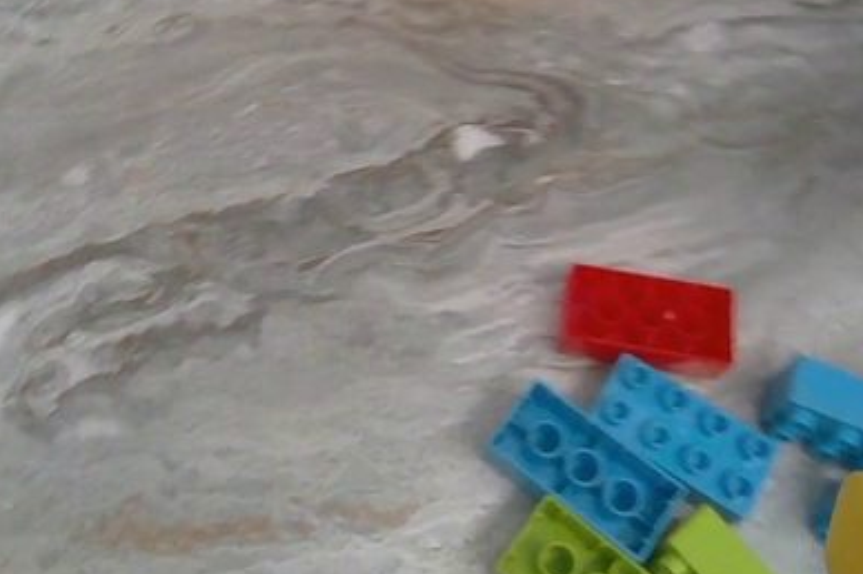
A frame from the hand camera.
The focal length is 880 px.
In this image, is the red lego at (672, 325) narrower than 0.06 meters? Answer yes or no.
Yes.
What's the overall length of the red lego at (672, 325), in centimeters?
6.5 centimeters.
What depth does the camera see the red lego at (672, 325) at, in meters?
0.335 meters.
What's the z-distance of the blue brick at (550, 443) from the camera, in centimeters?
31.9 centimeters.
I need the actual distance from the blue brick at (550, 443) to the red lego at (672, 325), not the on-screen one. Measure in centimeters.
6.7 centimeters.
